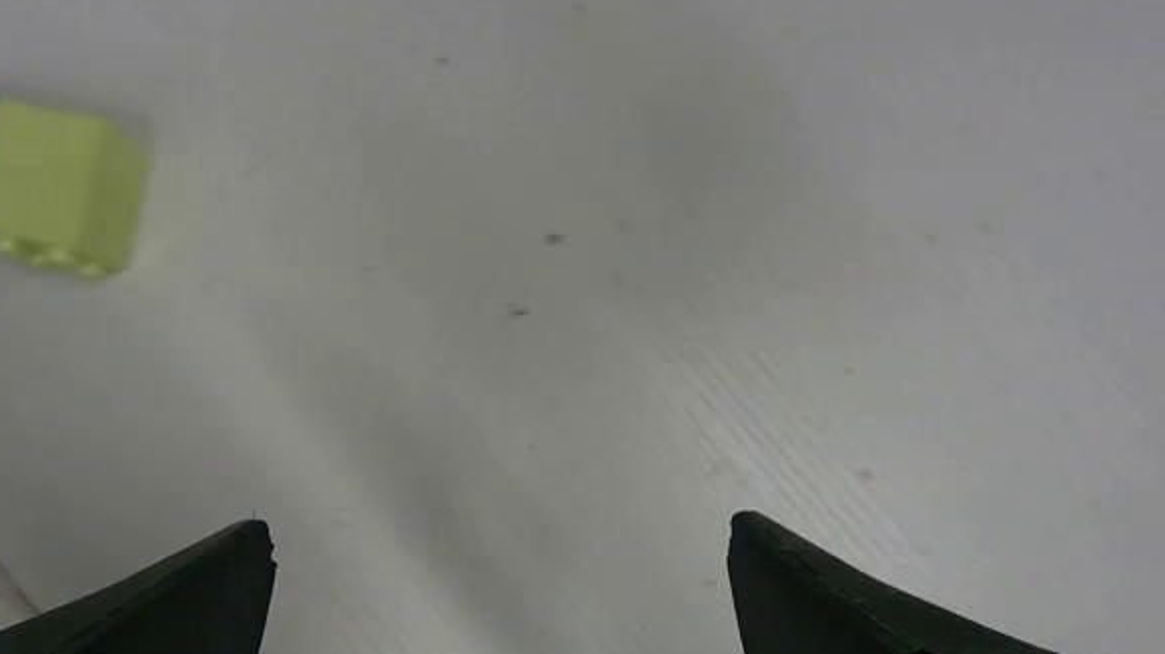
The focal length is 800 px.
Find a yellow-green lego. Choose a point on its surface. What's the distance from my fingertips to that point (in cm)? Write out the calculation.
Where the fingertips would meet: at (499, 535), depth ≈ 14.9 cm
Yellow-green lego: at (53, 187), depth ≈ 22.5 cm
Forward = object depth − fingertip depth = 22.5 − 14.9 = 7.6 cm
Right of the fingertips ≈ -13.1 cm
Down from the fingertips ≈ -9.0 cm
Total distance = √(forward² + right² + down²) = √(7.6² + (-13.1)² + (-9.0)²) = 17.6 cm
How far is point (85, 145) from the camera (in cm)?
22.6
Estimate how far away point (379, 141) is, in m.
0.26
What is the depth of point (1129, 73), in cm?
27.0
